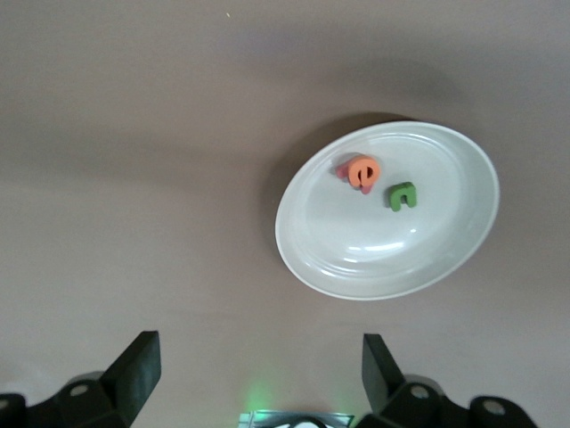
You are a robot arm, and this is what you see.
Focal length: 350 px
### Depth to the surface at 15,374, please.
Options: 26cm | 47cm | 85cm
47cm

### please estimate depth for the surface at 458,347
Options: 47cm | 137cm | 80cm | 233cm
47cm

### Estimate the true distance between the beige plate located at 427,251 and the surface at 458,347.
Options: 12cm | 21cm
21cm

### The beige plate located at 427,251 is how far from the camera?
Options: 71cm | 35cm
35cm

### Let me know the depth of the surface at 459,44.
Options: 25cm | 6cm | 10cm | 16cm
25cm

### I'd like to know the distance between the surface at 116,194 and the surface at 459,44.
Options: 15cm | 30cm | 7cm
30cm

### Estimate the real-world distance between the surface at 15,374 and the surface at 339,283.
Options: 10cm | 47cm | 22cm
47cm

### distance from the surface at 42,396 to the surface at 286,328?
Options: 69cm | 40cm
40cm

